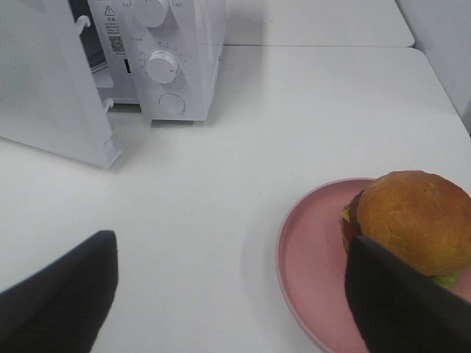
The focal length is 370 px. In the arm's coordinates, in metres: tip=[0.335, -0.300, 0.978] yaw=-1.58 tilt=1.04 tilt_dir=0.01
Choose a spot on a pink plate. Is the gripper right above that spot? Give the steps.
Pink plate: at (309, 251)
Going straight down, the gripper lands: below the picture
Offset right in the picture ≈ 0.075 m
Offset up in the picture ≈ 0.114 m
Picture right, in the arm's axes = (cos(yaw), sin(yaw)) = (cos(-1.58), sin(-1.58)) = (-0.009, -1.000)
Picture up, in the arm's axes = (-sin(yaw), cos(yaw)) = (1.000, -0.009)
Move = offset right × picture right + offset up × picture up = 0.075 × (-0.009, -1.000) + 0.114 × (1.000, -0.009) = (0.113, -0.076) m
Target = tip + move = (0.335, -0.300) + (0.113, -0.076) = (0.448, -0.376) m
Distance to move = √(0.113² + (-0.076)²) = 0.136 m
Lined up (within 0.02 m)? 0.136 ≥ 0.02, so no
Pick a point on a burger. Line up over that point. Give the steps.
Burger: at (416, 221)
Going straight down, the gripper lands: below the picture
Offset right in the picture ≈ 0.143 m
Offset up in the picture ≈ 0.096 m
Picture right, in the arm's axes = (cos(yaw), sin(yaw)) = (cos(-1.58), sin(-1.58)) = (-0.009, -1.000)
Picture up, in the arm's axes = (-sin(yaw), cos(yaw)) = (1.000, -0.009)
Move = offset right × picture right + offset up × picture up = 0.143 × (-0.009, -1.000) + 0.096 × (1.000, -0.009) = (0.095, -0.144) m
Target = tip + move = (0.335, -0.300) + (0.095, -0.144) = (0.430, -0.444) m
Distance to move = √(0.095² + (-0.144)²) = 0.173 m
Lined up to begin with (within 0.02 m)? 0.173 ≥ 0.02, so no
